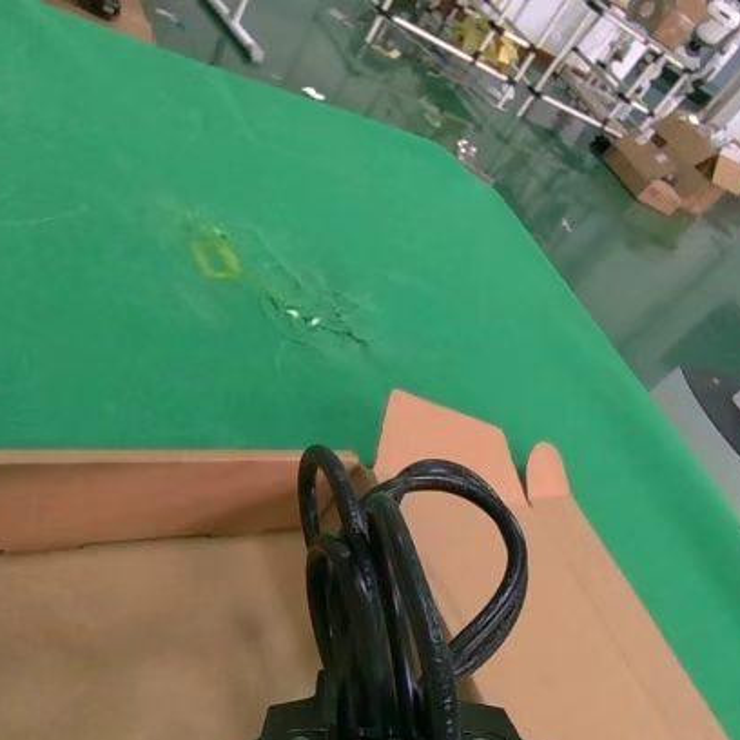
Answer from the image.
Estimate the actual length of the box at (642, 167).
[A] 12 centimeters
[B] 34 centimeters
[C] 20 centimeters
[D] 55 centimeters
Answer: [D] 55 centimeters
